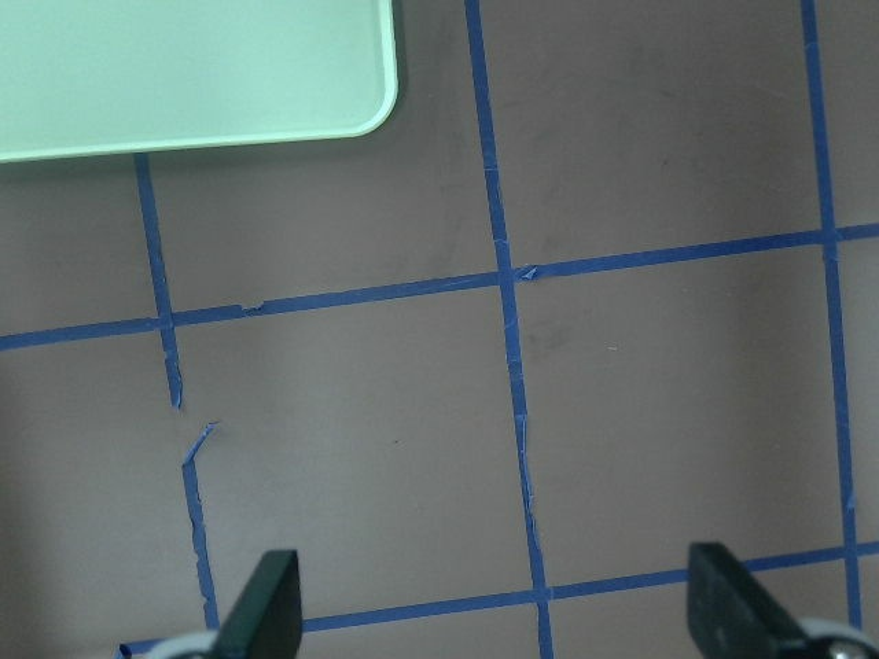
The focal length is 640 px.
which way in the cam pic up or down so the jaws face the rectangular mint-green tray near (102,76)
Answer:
I'd say up.
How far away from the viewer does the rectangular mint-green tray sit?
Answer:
It's 435 mm away.
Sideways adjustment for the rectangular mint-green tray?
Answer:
Looks like 248 mm left.
